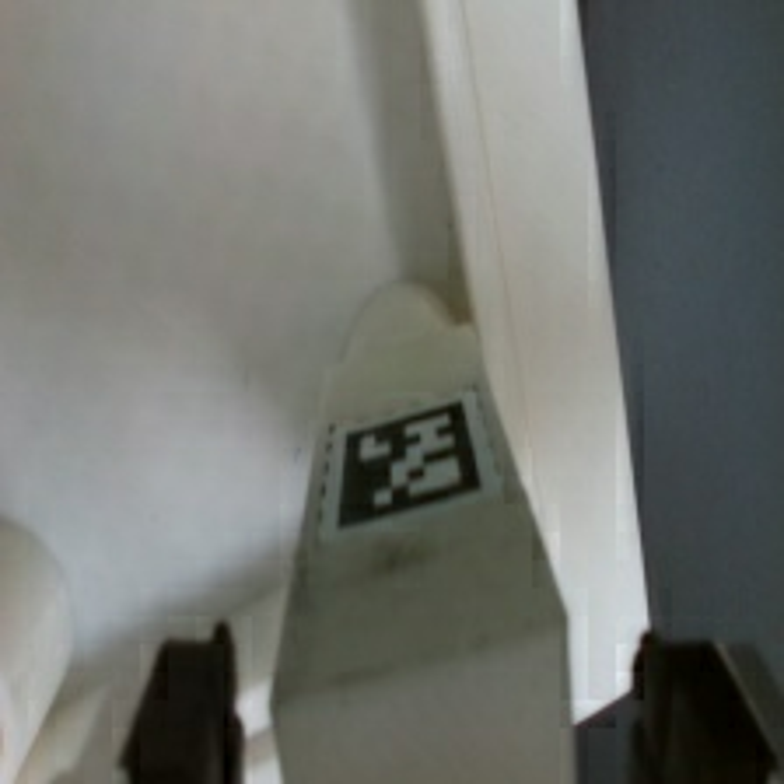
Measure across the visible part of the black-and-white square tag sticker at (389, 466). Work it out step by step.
True size ≈ 2.6 cm
Edge pixels: (326, 482), (489, 441)
Size in pixels = √((489 - 326)² + (482 - 441)²) = 168 px
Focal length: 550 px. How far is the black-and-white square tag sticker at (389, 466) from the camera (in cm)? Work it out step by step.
Distance from the camera = focal length · true size / size in pixels = 550 · 2.6 / 168 = 8.5 cm
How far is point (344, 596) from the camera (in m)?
0.067
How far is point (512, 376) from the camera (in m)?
0.118
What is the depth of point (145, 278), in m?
0.139
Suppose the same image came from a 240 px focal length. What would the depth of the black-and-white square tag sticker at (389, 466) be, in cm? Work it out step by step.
Distance from the camera = focal length · true size / size in pixels = 240 · 2.6 / 168 = 3.7 cm
